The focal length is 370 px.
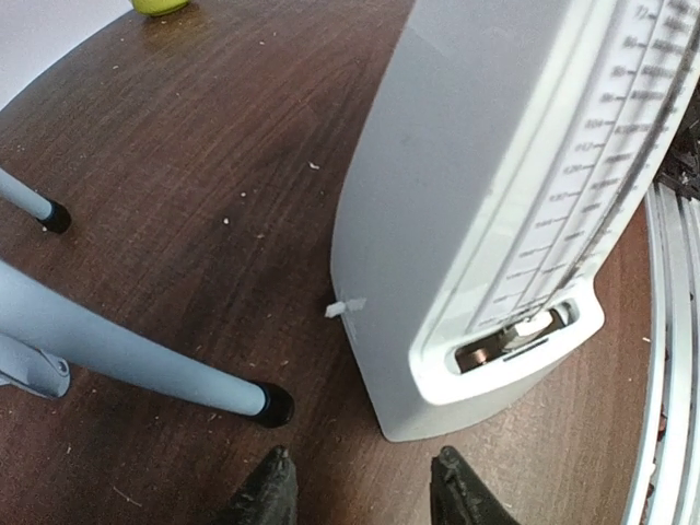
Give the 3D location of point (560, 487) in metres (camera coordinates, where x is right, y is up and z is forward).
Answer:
(0.100, -0.106, 0.144)

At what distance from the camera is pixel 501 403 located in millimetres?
137

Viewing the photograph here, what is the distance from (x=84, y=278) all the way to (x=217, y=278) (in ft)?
0.305

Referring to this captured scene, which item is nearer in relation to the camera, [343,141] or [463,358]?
[463,358]

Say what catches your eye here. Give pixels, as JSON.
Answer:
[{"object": "metronome", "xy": [481, 219]}]

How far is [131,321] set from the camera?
0.175 m

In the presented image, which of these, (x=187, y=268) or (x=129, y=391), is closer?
(x=129, y=391)

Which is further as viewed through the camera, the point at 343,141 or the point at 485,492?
the point at 343,141

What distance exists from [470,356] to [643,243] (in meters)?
0.214

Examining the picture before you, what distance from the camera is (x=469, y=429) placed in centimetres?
15.9

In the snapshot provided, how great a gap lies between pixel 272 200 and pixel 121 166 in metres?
0.131

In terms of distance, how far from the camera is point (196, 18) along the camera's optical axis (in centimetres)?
35.8

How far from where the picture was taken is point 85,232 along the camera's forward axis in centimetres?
20.1

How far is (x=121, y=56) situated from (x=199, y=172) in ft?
0.874

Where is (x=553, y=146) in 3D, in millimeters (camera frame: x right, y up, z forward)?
(39, 25, 63)

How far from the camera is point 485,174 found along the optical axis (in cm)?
6.8

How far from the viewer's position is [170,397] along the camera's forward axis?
0.520ft

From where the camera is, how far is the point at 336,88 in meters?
0.276
